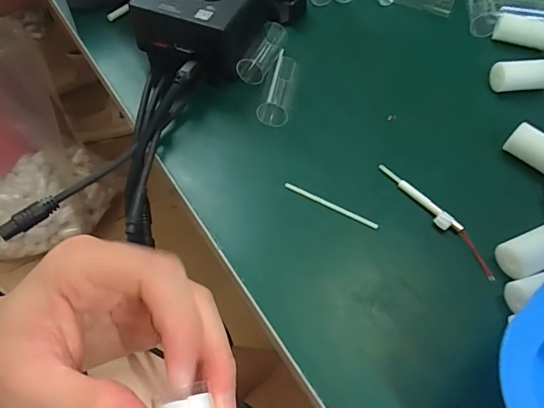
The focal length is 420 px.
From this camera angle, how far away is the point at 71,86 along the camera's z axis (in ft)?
4.074

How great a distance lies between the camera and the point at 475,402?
19.1 cm

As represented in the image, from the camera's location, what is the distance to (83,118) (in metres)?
1.269

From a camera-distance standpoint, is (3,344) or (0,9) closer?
(3,344)

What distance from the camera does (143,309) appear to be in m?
0.176

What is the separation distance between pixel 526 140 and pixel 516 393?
0.571ft

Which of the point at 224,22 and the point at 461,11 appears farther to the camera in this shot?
the point at 461,11

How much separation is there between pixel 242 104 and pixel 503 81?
189mm

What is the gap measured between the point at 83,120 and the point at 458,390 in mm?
1308

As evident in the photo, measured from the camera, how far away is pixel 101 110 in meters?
1.241

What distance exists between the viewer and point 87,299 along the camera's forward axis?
0.157 m

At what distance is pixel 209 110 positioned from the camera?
0.300m

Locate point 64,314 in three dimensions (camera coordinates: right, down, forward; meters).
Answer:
(-0.078, 0.041, 0.156)

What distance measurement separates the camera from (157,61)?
0.974ft

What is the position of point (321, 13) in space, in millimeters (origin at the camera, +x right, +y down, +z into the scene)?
(44, -168, 367)

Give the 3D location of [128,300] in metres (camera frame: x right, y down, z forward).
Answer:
(-0.059, 0.040, 0.170)

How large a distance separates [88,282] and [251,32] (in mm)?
219

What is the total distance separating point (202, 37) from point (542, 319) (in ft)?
0.801

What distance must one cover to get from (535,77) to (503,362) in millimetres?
235

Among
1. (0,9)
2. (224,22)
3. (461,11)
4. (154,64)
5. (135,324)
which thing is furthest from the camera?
(0,9)

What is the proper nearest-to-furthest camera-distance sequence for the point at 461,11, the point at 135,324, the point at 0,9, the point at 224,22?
the point at 135,324, the point at 224,22, the point at 461,11, the point at 0,9

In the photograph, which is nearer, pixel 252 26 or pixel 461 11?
pixel 252 26

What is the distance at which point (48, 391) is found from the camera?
0.138 m
